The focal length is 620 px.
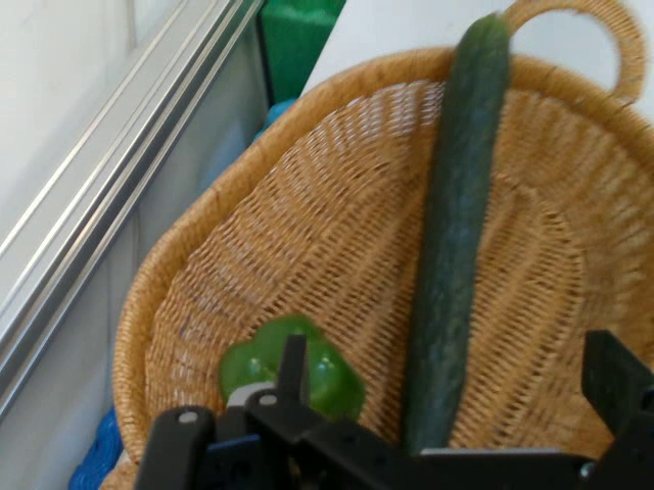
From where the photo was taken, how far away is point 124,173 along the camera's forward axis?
532mm

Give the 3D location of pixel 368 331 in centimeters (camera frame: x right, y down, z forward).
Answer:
(2.6, 5.5, 39.1)

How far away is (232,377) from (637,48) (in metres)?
0.31

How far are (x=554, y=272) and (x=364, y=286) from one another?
124mm

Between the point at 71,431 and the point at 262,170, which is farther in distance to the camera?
the point at 71,431

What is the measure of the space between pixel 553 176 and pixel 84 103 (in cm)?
39.7

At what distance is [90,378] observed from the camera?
2.004 feet

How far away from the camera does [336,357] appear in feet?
0.97

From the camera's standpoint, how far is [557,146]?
0.44m

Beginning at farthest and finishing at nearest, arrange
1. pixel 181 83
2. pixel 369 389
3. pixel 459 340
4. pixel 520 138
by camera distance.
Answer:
1. pixel 181 83
2. pixel 520 138
3. pixel 369 389
4. pixel 459 340

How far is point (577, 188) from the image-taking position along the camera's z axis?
428 millimetres

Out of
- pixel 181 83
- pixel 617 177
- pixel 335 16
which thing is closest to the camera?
pixel 617 177

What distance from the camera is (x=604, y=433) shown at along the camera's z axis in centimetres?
34.5

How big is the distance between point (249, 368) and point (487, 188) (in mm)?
183

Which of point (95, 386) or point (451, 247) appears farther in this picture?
point (95, 386)

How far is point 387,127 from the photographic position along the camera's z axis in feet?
1.49

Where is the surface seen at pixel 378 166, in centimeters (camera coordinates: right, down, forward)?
(3.8, -5.8, 45.5)

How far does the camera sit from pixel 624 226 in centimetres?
39.7

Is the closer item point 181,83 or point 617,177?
point 617,177

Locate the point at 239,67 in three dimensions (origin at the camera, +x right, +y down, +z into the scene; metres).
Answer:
(-0.121, -0.245, 0.856)

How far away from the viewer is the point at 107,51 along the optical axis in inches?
22.47

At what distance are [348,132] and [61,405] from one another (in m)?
0.37

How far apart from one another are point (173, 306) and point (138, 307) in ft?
0.10
